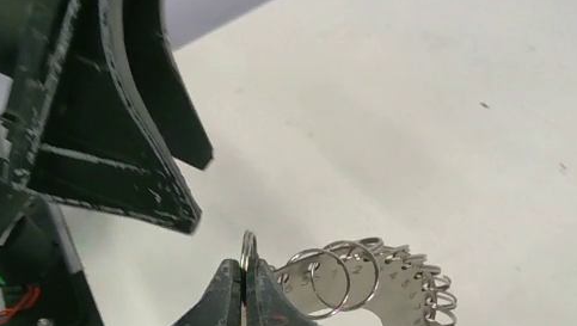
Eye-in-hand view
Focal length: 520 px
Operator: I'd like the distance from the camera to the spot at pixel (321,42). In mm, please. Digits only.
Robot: 693
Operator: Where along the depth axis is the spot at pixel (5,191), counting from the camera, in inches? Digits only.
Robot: 16.8
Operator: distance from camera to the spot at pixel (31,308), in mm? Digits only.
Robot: 468
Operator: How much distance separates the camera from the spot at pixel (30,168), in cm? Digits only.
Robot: 21.1
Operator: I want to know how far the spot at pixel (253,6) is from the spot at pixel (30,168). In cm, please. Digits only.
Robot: 68.4
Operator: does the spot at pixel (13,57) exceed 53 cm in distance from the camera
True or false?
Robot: false
